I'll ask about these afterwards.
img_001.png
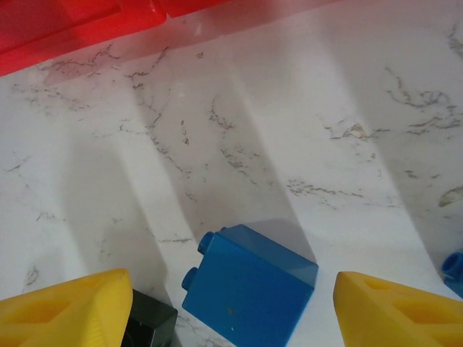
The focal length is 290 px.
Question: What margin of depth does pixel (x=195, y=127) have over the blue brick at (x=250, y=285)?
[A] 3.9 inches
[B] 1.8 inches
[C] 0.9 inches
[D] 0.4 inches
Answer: B

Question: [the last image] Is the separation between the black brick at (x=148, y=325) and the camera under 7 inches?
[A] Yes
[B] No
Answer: A

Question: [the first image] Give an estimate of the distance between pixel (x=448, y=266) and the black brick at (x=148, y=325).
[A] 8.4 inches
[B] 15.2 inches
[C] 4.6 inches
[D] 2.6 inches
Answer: C

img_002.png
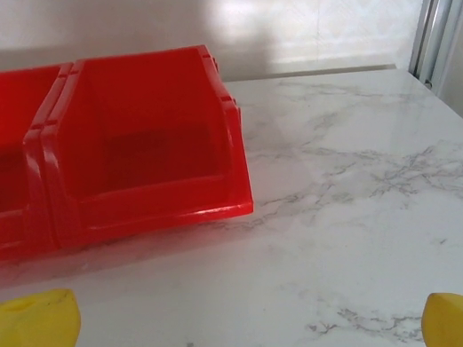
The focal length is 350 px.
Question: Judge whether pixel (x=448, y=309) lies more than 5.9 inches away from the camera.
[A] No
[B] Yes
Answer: A

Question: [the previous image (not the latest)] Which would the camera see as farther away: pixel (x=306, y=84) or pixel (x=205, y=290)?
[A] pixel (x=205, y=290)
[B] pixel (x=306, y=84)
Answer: B

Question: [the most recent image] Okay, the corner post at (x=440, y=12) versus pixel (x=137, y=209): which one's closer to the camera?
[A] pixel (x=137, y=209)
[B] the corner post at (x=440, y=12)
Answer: A

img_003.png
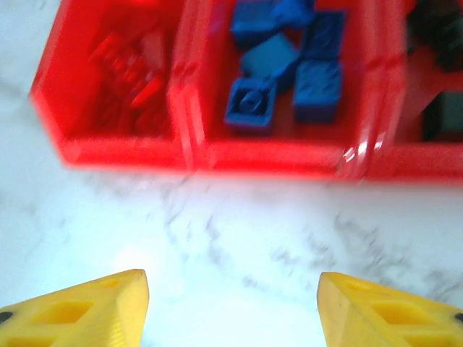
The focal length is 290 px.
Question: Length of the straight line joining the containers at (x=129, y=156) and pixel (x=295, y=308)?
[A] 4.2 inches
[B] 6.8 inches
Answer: B

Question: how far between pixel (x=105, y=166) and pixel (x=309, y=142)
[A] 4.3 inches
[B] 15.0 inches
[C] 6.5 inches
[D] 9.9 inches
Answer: C

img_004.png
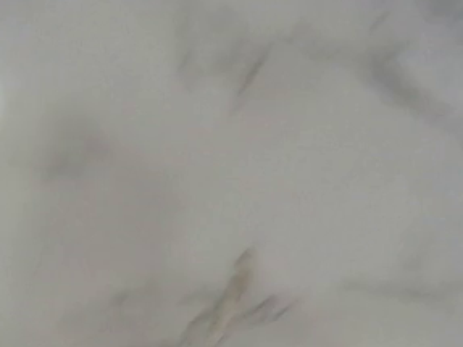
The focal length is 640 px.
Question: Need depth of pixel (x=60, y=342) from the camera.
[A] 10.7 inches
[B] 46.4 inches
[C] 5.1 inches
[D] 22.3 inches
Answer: C

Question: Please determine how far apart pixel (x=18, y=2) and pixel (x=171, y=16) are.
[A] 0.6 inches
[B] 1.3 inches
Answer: B

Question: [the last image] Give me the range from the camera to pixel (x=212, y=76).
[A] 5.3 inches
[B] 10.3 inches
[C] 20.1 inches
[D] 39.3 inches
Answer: A

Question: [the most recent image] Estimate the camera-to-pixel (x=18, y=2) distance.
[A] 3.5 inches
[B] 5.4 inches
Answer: B

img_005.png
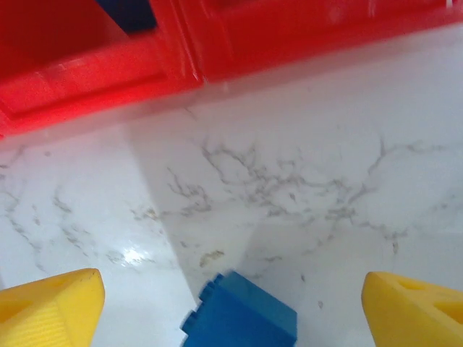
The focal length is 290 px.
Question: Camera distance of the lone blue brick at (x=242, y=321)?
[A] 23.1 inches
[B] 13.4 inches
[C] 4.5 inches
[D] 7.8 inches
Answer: C

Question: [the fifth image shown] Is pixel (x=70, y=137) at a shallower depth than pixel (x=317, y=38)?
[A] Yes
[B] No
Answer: B

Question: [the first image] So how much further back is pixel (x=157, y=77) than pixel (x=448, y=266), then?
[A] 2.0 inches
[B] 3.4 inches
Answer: A

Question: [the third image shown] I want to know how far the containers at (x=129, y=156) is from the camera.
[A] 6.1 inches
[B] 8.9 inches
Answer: B

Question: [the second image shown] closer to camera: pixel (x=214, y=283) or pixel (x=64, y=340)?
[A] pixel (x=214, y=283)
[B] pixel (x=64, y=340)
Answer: B

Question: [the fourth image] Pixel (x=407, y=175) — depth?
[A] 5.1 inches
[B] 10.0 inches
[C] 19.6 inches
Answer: A

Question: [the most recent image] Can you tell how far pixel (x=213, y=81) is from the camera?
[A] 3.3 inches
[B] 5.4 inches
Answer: B

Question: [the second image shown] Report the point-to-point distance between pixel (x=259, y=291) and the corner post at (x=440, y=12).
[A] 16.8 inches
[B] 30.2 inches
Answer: A

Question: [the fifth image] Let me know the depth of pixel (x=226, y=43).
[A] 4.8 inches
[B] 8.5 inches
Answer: A

